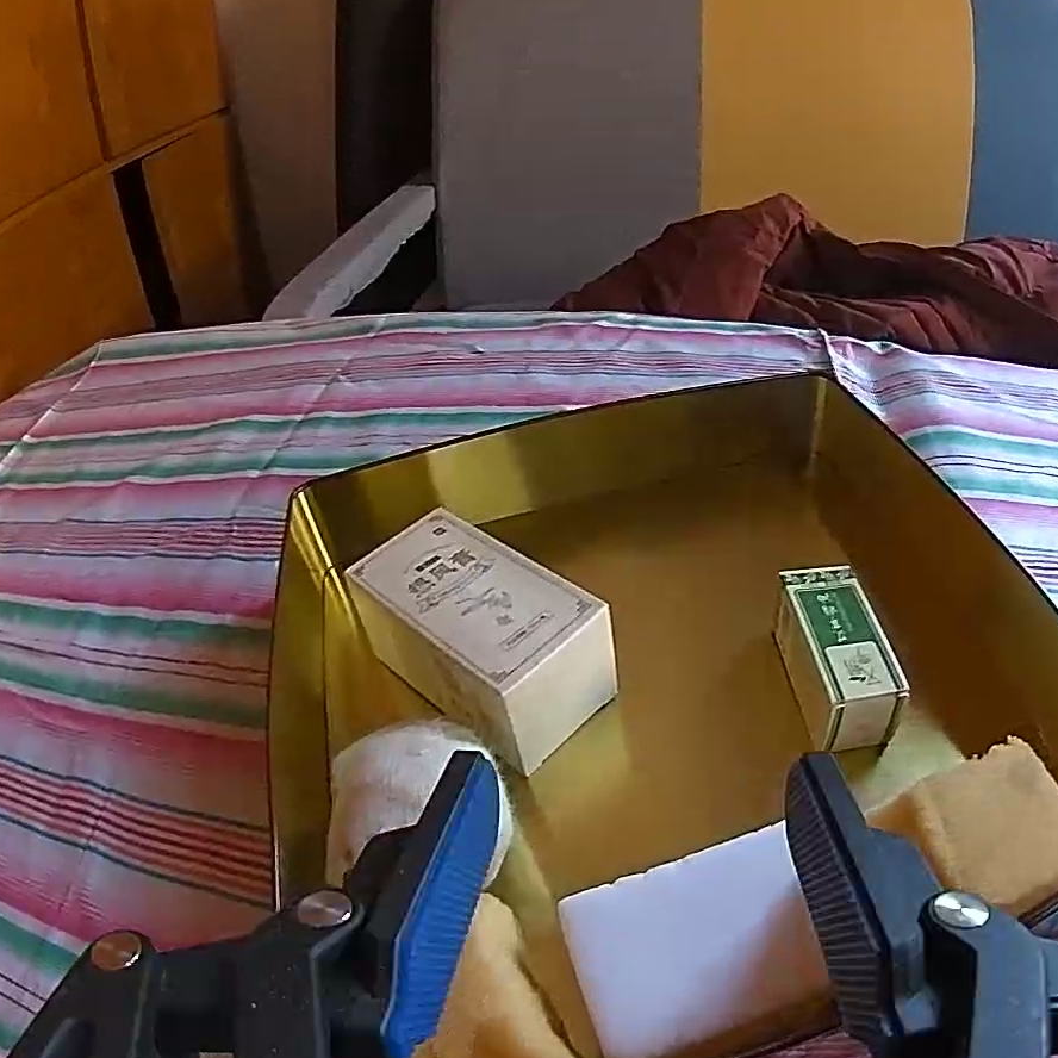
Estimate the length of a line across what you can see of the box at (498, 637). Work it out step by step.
Actual size ≈ 10.7 cm
Endpoints: (380, 545), (594, 713)
Size in the image = √((594 − 380)² + (713 − 545)²) = 272 px
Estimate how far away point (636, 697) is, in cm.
28.9
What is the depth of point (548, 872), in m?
0.24
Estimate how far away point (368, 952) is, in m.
0.07
